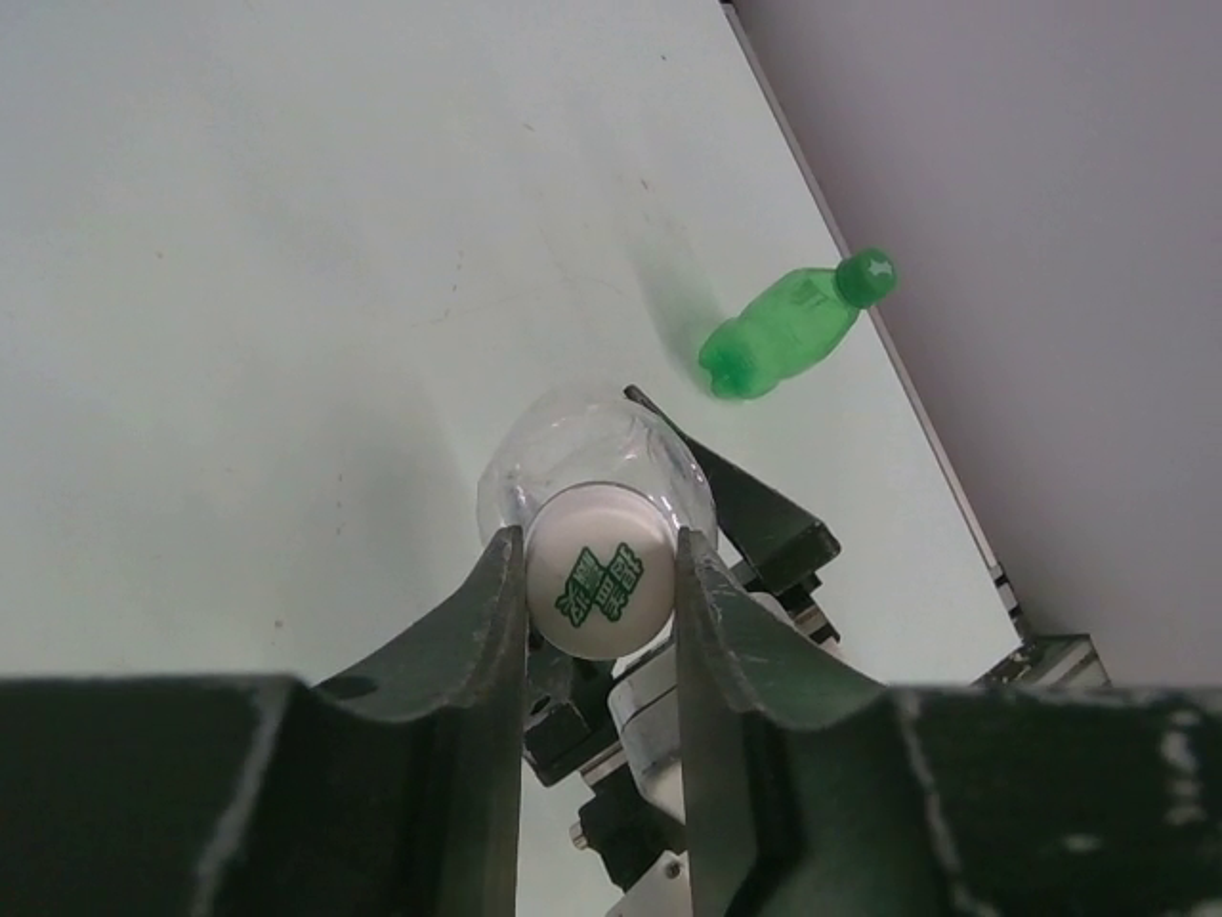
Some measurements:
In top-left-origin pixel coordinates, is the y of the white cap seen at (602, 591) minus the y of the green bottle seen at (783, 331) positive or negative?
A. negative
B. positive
B. positive

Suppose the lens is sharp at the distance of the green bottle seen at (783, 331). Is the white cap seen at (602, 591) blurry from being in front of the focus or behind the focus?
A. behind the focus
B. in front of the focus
B. in front of the focus

